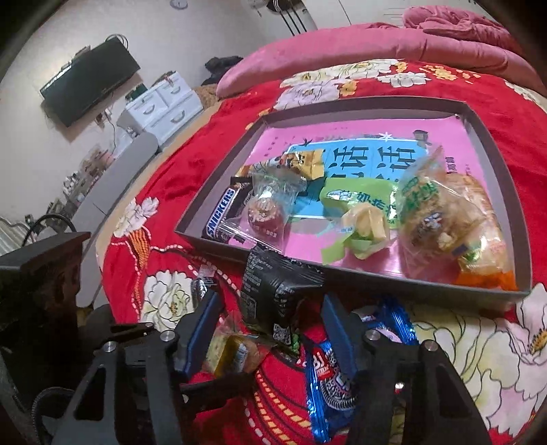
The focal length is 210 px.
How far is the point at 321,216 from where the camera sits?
170 mm

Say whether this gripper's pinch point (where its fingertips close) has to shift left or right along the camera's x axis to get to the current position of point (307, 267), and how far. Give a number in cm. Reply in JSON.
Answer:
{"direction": "right", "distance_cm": 1.9}

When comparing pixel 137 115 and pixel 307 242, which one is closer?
pixel 307 242

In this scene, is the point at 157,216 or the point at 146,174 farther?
the point at 146,174

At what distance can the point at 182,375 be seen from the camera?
60mm

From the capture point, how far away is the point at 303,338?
12.3cm

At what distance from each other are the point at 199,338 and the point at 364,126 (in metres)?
0.265

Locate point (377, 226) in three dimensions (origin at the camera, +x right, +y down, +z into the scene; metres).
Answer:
(0.061, -0.008, 0.111)

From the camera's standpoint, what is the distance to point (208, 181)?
0.787 feet

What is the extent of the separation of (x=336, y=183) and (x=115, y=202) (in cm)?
134.9

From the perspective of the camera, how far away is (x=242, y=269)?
6.95 inches

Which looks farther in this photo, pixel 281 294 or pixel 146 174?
pixel 146 174

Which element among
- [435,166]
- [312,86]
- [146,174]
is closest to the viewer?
[435,166]

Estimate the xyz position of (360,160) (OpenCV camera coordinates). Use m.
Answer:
(0.088, -0.078, 0.184)

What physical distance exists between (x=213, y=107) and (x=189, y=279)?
798mm

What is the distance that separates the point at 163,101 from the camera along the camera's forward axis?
1142 mm

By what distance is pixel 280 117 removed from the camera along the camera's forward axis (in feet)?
0.926

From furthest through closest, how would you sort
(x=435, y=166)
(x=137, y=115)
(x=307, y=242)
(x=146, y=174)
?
(x=137, y=115), (x=146, y=174), (x=307, y=242), (x=435, y=166)

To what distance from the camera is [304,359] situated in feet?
0.384

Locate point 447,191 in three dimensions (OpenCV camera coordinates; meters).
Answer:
(0.094, -0.026, 0.080)

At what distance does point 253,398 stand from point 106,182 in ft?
4.539

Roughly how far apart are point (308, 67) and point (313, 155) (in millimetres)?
482

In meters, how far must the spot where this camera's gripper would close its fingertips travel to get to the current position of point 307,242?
0.055

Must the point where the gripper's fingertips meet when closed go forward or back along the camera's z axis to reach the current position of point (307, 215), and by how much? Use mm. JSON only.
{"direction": "forward", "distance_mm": 48}

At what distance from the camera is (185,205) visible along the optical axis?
12.05 inches

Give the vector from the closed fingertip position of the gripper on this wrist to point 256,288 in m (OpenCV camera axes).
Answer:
(-0.010, -0.008, -0.010)

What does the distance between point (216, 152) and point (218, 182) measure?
13.0cm
